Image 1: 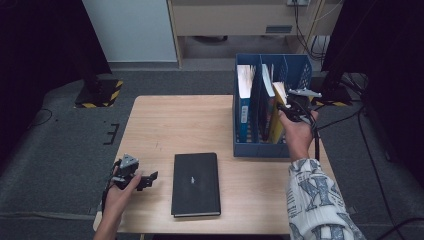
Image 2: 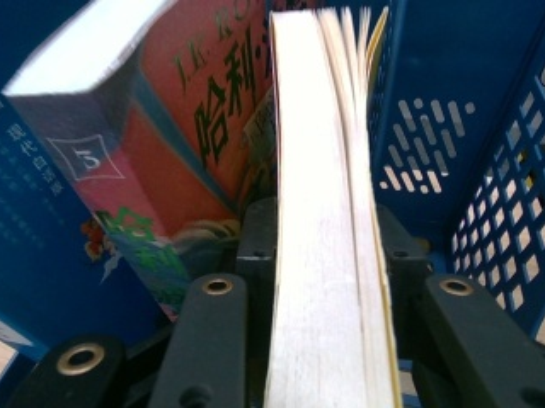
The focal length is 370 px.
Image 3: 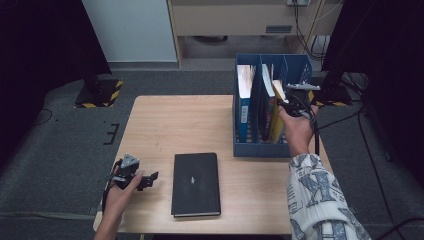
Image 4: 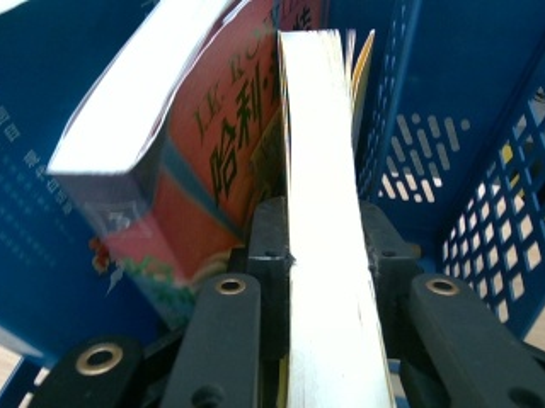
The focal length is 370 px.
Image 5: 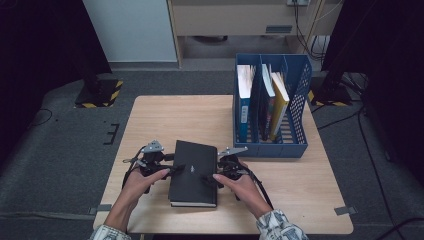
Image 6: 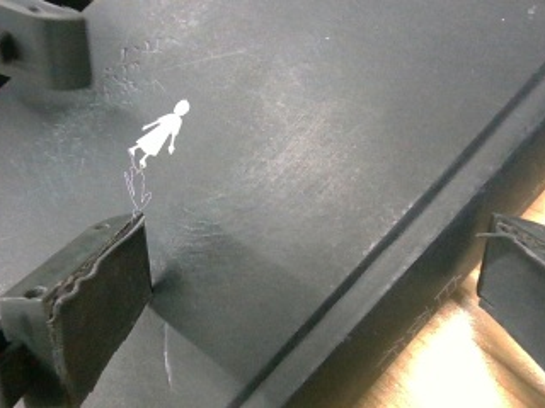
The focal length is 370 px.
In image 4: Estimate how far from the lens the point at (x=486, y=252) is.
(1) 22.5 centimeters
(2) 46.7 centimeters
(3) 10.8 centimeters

1

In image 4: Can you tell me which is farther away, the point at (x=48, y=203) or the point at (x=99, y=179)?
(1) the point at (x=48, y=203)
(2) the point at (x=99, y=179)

1

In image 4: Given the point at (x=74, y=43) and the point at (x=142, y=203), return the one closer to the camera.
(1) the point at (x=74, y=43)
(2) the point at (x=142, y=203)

2

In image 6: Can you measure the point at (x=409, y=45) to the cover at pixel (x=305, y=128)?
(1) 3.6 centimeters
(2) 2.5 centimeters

1

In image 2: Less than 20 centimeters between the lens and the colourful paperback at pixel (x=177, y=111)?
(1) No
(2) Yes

2

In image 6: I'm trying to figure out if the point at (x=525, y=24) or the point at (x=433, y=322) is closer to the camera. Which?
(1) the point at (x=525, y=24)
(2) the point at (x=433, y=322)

1

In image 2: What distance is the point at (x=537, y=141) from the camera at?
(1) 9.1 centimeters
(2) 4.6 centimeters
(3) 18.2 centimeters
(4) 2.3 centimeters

3

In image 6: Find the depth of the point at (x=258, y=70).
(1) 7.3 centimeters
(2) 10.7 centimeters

2

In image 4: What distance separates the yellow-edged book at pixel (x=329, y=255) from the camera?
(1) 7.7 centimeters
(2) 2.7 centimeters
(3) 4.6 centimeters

1

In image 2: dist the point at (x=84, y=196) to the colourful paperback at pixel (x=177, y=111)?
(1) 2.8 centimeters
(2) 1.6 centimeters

1

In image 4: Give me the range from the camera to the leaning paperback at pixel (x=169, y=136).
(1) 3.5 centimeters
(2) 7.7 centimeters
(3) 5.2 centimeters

2

